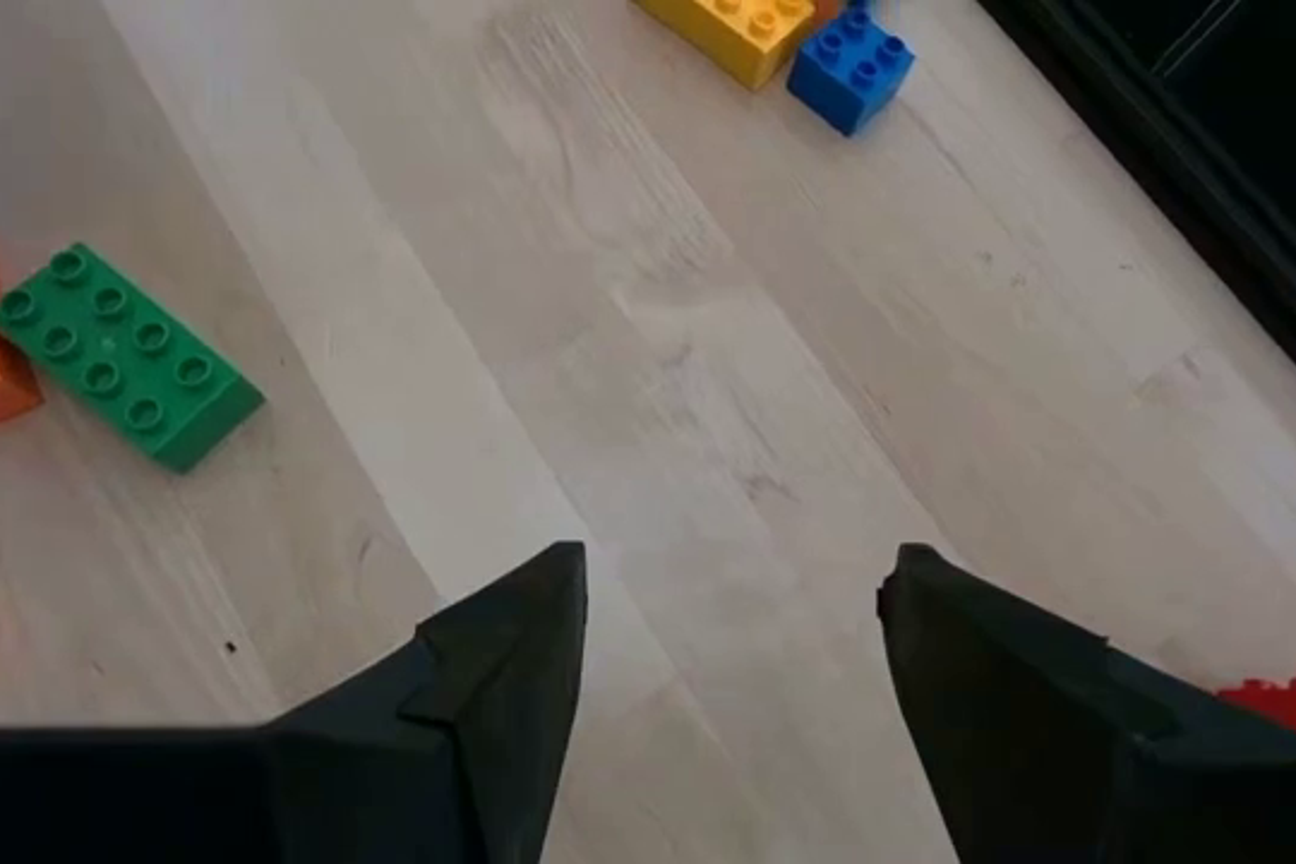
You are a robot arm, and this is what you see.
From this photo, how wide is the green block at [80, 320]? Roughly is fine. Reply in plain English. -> 31 mm wide.
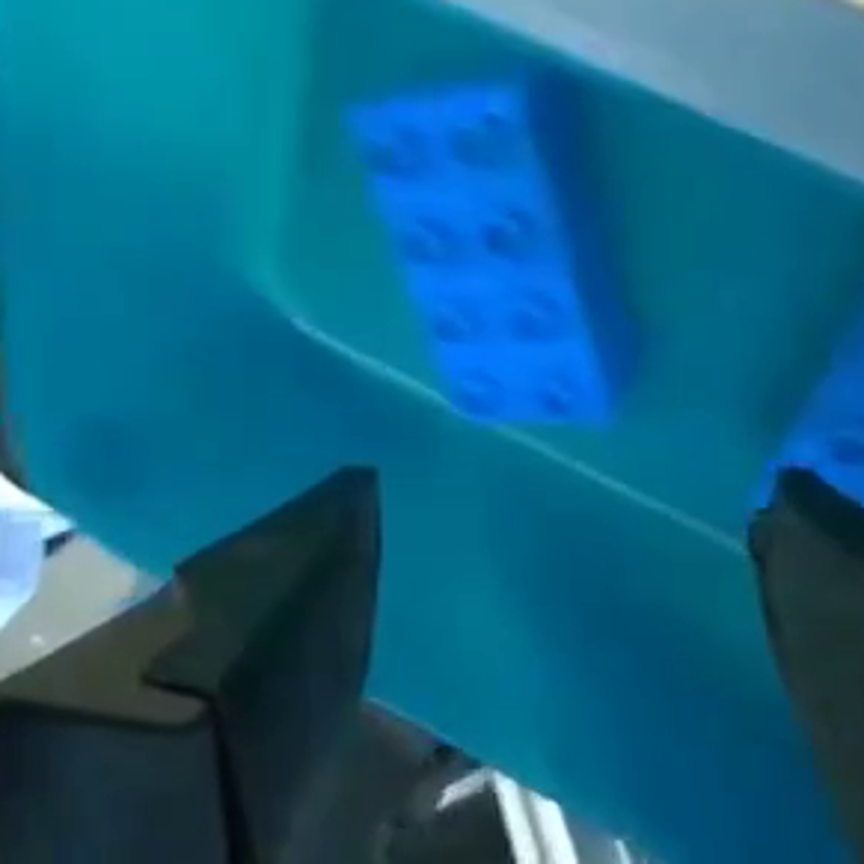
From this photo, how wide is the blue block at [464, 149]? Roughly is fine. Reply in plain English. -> 34 mm wide.
